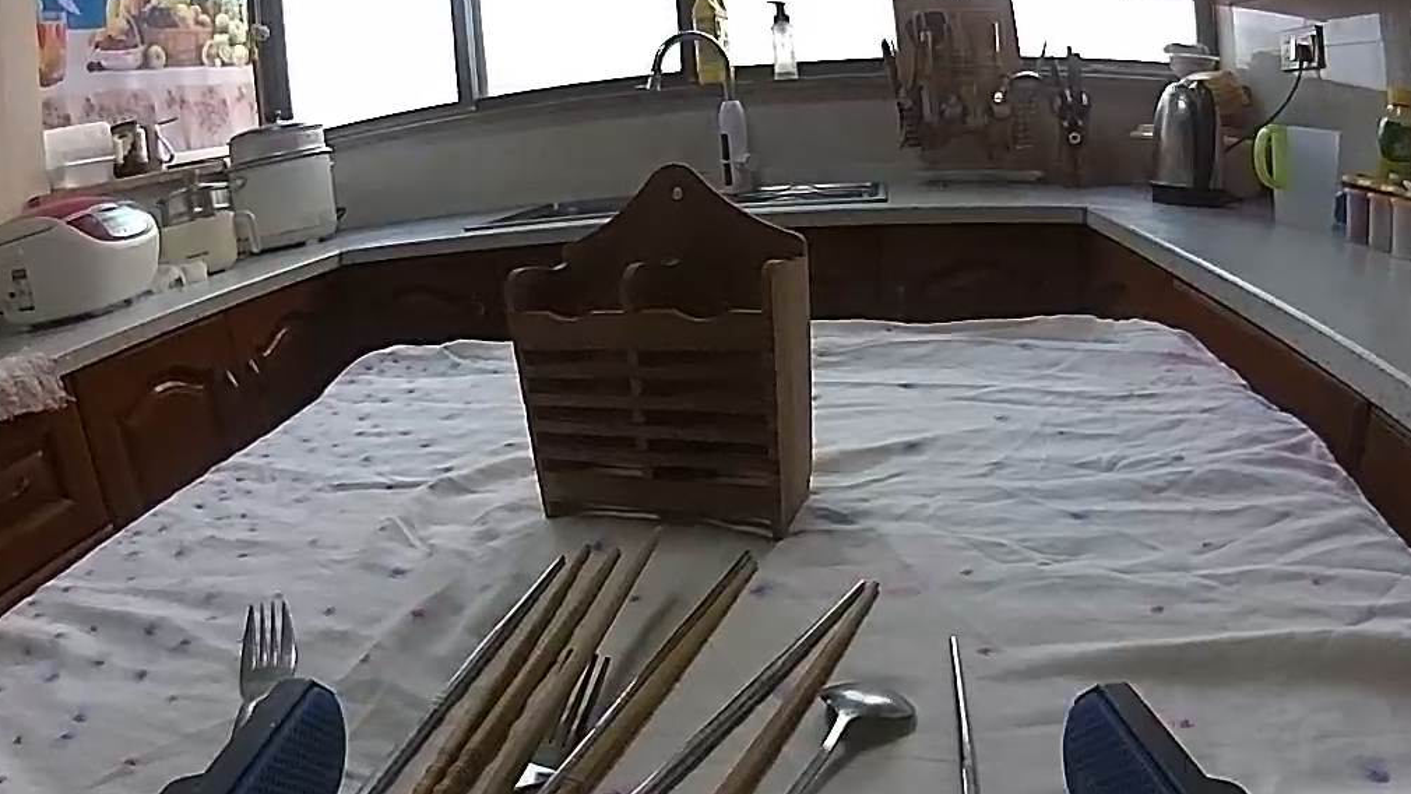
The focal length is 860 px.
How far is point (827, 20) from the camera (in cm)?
196.4
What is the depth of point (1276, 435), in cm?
47.7
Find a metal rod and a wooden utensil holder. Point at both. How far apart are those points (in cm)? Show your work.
Metal rod: pixel (966, 741), depth: about 27.4 cm
Wooden utensil holder: pixel (664, 337), depth: about 42.3 cm
Offset across the image: about 18.8 cm
Depth offset = 42.3 - 27.4 = 14.9 cm
Straight-line distance = sqrt(offset across the image^2 + depth offset^2) = sqrt(18.8^2 + 14.9^2) = 24.0 cm
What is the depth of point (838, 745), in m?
0.28
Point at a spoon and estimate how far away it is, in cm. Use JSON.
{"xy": [865, 715], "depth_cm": 29.0}
